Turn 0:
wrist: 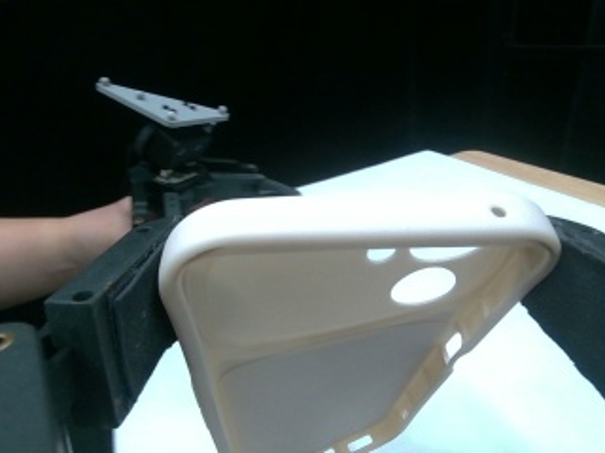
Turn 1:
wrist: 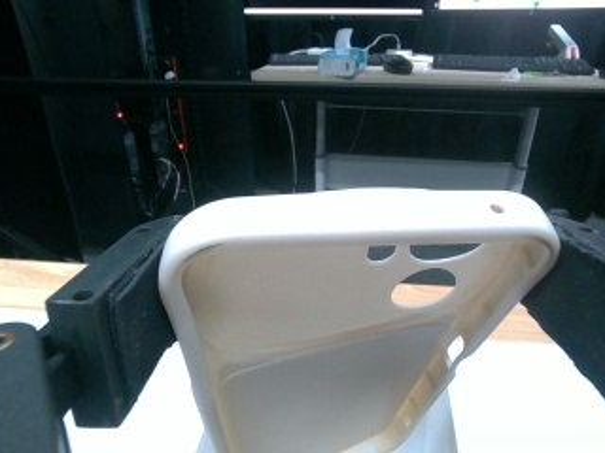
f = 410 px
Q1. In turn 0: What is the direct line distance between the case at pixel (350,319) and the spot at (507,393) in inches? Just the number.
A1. 7.8

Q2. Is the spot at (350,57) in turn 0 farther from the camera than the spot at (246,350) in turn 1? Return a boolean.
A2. true

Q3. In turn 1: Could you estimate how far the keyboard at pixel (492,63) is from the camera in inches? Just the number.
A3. 46.9

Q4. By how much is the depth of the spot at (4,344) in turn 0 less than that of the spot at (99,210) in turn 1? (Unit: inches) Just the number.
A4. 57.0

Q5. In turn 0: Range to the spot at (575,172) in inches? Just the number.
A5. 55.2

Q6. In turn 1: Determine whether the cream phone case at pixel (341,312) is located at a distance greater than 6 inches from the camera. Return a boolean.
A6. false

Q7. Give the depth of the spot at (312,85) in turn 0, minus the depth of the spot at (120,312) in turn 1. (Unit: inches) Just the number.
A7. 47.3

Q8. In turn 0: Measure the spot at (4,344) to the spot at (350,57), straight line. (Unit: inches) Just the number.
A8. 54.1

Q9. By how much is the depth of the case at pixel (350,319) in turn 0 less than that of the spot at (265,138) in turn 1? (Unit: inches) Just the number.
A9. 66.7

